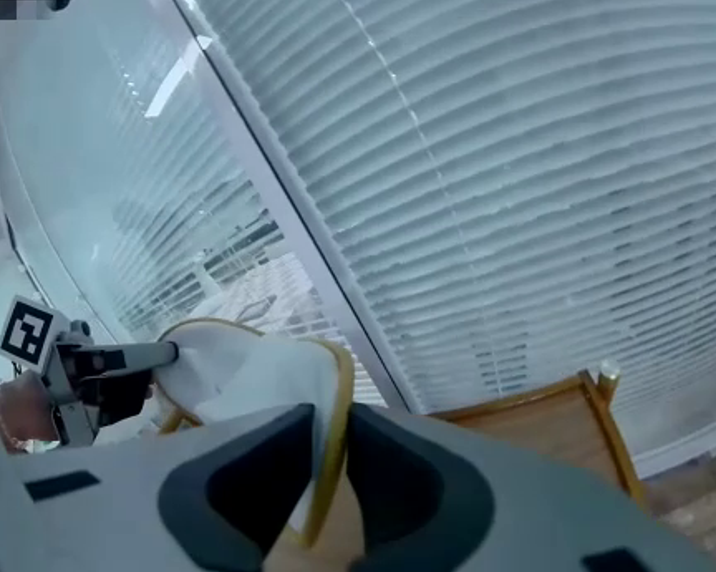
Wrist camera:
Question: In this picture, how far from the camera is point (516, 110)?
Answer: 202 mm or so.

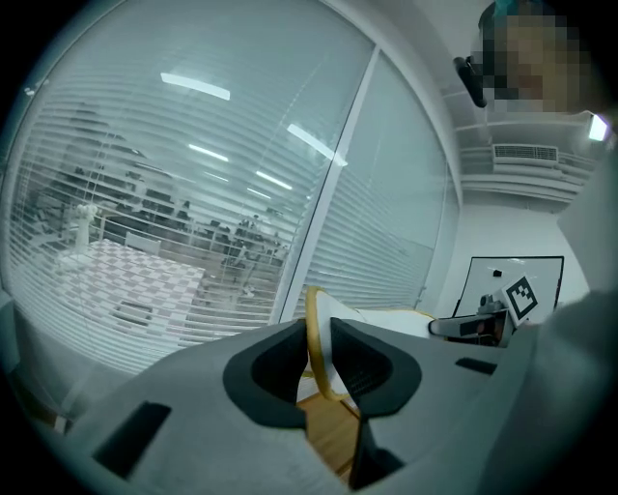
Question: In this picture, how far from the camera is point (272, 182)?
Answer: 322 mm or so.

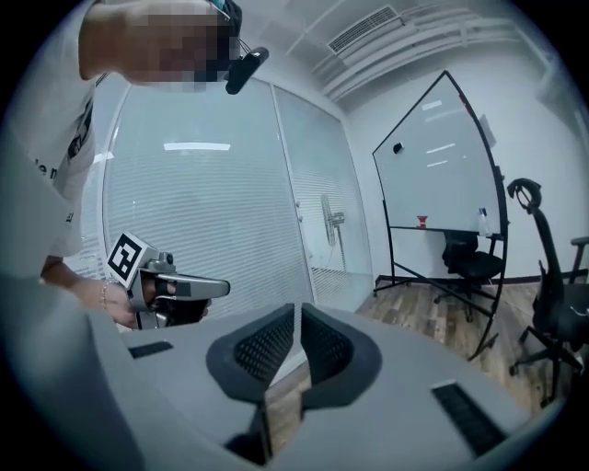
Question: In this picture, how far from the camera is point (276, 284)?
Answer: 855 mm or so.

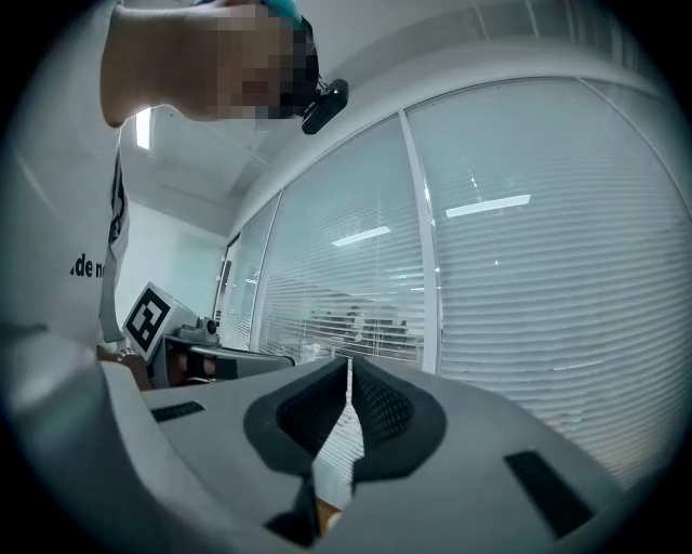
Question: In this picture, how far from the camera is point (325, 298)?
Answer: 656 mm or so.

